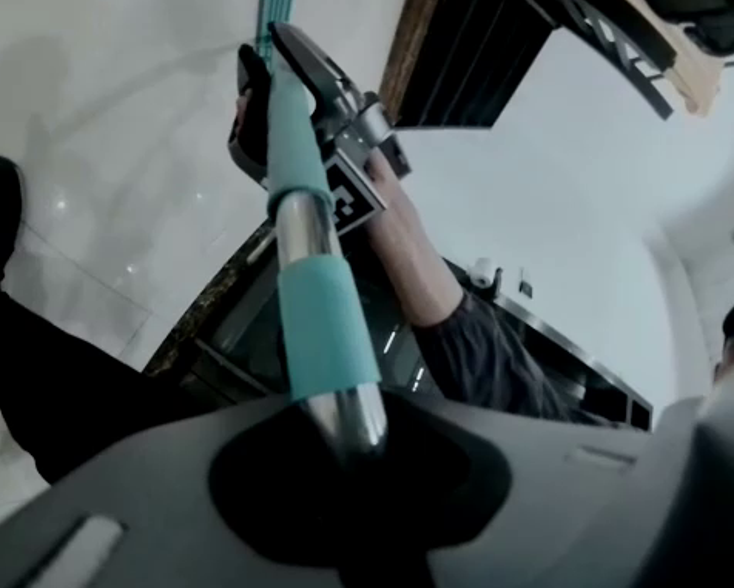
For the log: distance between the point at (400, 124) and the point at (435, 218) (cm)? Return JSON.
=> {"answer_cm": 76.8}
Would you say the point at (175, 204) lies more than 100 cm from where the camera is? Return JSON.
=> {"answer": false}
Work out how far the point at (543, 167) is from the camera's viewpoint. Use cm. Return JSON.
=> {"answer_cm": 144.5}
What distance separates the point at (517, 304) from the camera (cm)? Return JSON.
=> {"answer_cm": 100.0}
